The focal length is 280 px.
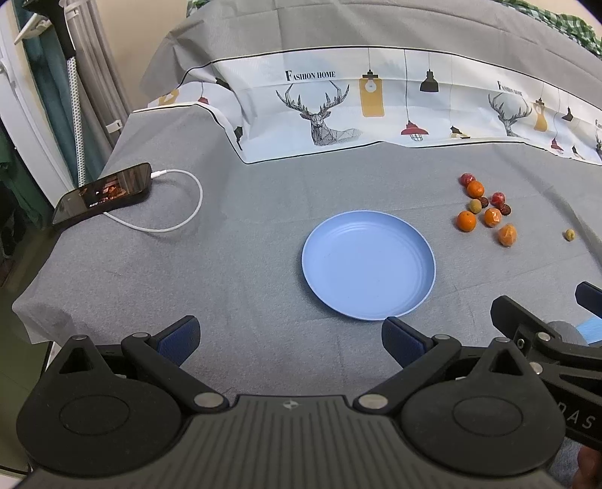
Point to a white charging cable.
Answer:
[179, 225]

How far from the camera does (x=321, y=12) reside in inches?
19.54

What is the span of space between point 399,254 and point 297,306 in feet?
0.572

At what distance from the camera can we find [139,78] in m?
0.755

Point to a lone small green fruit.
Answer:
(569,234)

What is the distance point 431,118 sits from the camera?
25.19 inches

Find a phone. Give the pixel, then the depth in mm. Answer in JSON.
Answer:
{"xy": [104, 192], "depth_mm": 308}

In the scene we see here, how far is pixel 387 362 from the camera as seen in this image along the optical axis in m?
0.317

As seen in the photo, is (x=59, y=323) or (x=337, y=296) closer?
(x=59, y=323)

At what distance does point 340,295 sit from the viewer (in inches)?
14.94

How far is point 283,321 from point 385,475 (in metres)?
0.333

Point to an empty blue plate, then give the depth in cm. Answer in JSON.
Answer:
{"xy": [368, 263], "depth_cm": 40.8}

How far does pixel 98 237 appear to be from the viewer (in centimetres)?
27.6

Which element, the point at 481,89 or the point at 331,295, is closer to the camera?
the point at 331,295

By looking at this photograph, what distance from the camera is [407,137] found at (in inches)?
24.62

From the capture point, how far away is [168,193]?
0.346 m

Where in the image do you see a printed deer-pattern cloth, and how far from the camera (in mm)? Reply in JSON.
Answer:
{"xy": [376, 109], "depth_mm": 648}

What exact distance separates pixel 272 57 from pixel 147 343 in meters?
0.701

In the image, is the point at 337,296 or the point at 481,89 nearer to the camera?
the point at 337,296

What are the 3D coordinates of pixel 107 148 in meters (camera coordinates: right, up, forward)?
(-0.604, 0.331, 0.723)

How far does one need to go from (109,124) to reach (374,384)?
0.927 meters

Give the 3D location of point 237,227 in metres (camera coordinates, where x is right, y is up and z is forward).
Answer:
(-0.091, 0.039, 0.457)
